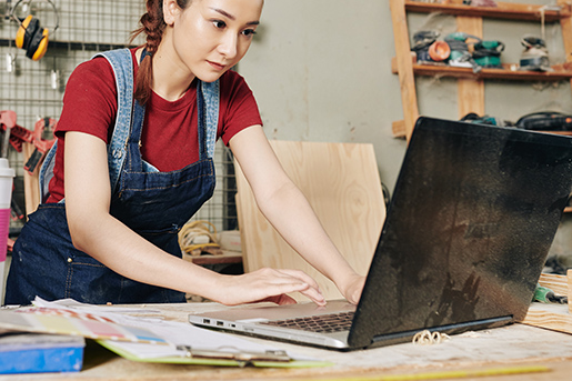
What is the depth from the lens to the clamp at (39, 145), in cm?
296.7
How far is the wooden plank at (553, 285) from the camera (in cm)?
121.7
